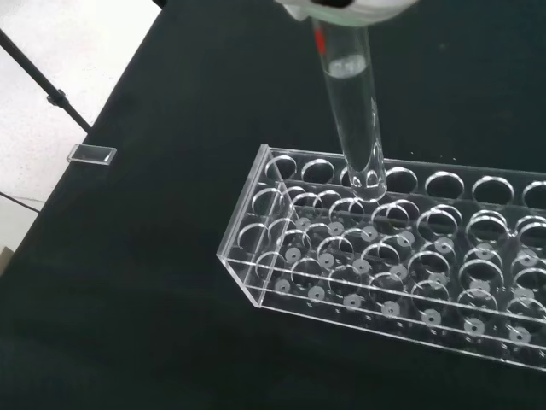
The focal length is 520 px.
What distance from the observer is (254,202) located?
1.017 ft

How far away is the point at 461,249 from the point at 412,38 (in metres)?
0.213

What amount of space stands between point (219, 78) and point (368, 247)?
0.766 ft

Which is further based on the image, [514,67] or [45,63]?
[45,63]

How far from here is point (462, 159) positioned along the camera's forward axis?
14.51 inches

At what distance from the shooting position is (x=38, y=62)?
6.567 ft

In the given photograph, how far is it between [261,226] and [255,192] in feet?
0.074

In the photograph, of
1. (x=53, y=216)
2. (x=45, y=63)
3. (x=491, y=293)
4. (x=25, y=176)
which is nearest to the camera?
(x=491, y=293)

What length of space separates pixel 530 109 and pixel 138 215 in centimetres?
30.4

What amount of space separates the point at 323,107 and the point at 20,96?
1843 mm

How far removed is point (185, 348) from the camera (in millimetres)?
343

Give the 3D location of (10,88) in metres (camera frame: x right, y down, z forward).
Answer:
(-1.004, -0.445, 1.995)

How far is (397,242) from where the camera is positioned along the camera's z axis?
1.103 ft

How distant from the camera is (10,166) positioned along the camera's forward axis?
1.754 meters

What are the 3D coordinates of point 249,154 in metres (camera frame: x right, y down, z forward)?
(-0.021, -0.042, 0.423)

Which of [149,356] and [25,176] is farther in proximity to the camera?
[25,176]

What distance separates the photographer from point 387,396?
0.966 ft

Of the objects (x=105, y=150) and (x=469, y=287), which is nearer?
(x=469, y=287)

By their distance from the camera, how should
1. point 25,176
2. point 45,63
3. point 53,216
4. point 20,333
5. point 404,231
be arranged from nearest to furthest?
1. point 404,231
2. point 20,333
3. point 53,216
4. point 25,176
5. point 45,63

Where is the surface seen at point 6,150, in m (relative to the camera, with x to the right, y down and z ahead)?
(-0.923, -0.189, 1.805)

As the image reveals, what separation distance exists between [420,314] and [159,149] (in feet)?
0.851

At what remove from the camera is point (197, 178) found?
0.422 metres

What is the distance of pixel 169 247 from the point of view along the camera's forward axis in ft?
1.287
